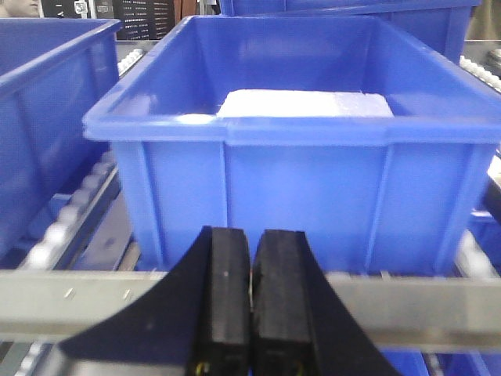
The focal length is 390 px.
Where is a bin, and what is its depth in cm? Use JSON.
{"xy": [381, 192], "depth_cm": 33.7}
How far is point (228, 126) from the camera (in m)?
0.304
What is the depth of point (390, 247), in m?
0.379
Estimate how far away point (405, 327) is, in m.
0.364
